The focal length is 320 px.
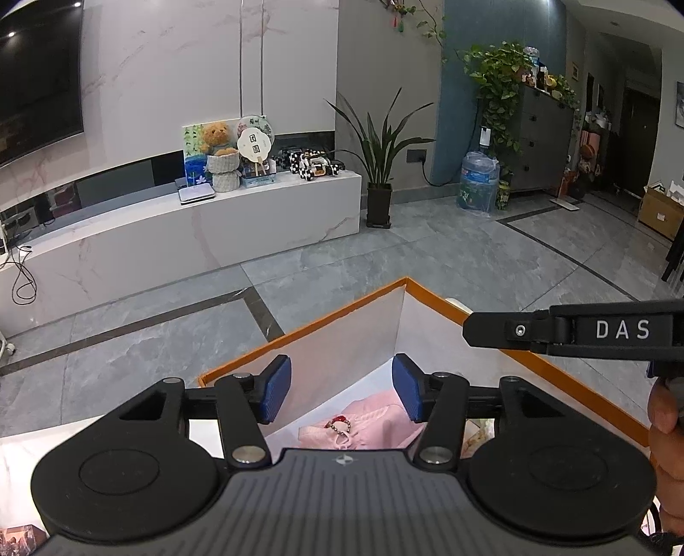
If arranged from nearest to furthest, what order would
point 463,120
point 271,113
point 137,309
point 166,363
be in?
point 166,363 < point 137,309 < point 271,113 < point 463,120

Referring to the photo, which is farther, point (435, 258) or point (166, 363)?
point (435, 258)

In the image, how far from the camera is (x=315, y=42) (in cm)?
122.1

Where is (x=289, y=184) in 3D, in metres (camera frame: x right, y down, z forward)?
(-0.232, -0.433, 1.308)

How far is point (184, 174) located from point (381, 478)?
60.54 inches

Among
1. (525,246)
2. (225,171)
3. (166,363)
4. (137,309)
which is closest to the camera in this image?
(166,363)

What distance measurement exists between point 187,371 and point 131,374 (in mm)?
198

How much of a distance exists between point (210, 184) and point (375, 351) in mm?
1254

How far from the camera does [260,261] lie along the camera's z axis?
136.6 cm

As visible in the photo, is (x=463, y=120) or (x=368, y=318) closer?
(x=368, y=318)

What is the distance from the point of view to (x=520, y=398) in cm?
8.2

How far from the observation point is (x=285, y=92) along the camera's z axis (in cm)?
130.0

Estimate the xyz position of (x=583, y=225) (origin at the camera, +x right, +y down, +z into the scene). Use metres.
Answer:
(1.961, -0.498, 2.031)

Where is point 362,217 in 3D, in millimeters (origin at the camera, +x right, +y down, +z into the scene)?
(105, -390, 1788)

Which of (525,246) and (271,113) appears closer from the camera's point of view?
(271,113)

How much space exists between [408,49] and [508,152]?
1027 mm

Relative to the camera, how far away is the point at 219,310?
1.080 meters

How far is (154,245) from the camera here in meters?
1.093

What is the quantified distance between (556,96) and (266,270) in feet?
9.443

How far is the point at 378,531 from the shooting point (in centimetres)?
4.2

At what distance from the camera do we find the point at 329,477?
5.5 centimetres

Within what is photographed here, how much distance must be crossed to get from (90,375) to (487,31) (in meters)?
3.024

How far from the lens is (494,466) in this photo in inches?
2.07
